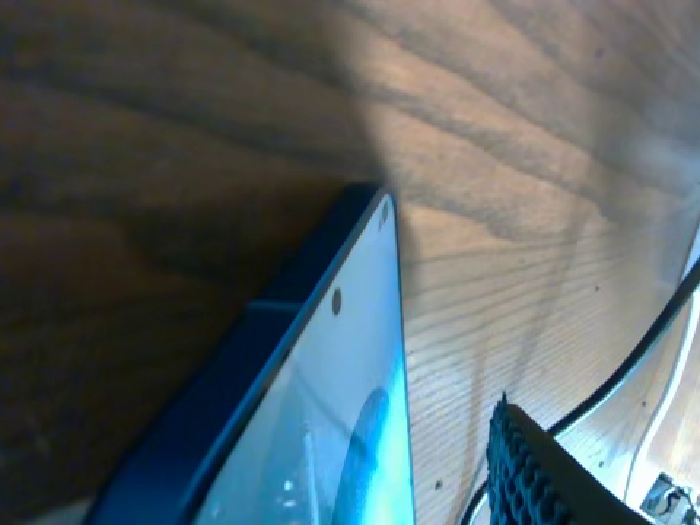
What's the distance from my viewpoint to the spot at (x=422, y=436) (millimetres)?
140 mm.
how far the spot at (x=540, y=460) from the spot at (x=293, y=99)
Use millimetres.
69 mm.
I want to know how far the spot at (x=293, y=99) is from the camera. Use millimetres.
78 mm.
What distance is the spot at (x=540, y=460) from the camera at (millimetres)?
69 mm.
how far away is the spot at (x=619, y=101) from the camera in this shot
Use millimetres.
170 mm.
